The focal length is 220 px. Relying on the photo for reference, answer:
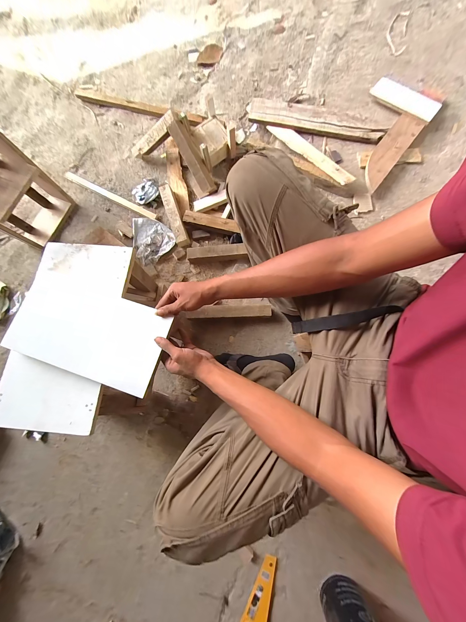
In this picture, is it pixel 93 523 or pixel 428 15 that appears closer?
pixel 93 523

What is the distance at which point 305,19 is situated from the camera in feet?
3.35

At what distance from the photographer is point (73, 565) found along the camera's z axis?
620 millimetres

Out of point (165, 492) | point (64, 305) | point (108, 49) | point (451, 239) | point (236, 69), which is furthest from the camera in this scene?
point (108, 49)

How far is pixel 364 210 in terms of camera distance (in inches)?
32.43

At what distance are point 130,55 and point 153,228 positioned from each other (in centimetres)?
108.6

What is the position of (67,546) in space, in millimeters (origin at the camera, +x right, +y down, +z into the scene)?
(-474, 674, 628)

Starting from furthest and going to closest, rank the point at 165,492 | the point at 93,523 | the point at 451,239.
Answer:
the point at 93,523
the point at 165,492
the point at 451,239

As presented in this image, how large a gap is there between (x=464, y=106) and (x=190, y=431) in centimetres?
166.2

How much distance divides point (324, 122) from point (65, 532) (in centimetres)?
164.8

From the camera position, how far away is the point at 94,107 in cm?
97.0

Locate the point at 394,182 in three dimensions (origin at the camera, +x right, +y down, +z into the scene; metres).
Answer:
(0.617, -0.490, 0.836)

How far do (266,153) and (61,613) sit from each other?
1240mm

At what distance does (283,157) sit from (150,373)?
47.5cm

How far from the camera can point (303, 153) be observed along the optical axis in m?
0.84

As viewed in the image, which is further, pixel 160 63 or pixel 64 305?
pixel 160 63

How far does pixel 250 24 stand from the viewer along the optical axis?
102.8 cm

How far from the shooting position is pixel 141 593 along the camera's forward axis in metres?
0.59

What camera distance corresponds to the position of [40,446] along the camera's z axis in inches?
26.55

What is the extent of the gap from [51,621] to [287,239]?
1.17m

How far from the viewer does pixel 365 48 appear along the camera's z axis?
3.177 feet

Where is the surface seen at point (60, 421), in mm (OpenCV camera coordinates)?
(-354, 227, 450)
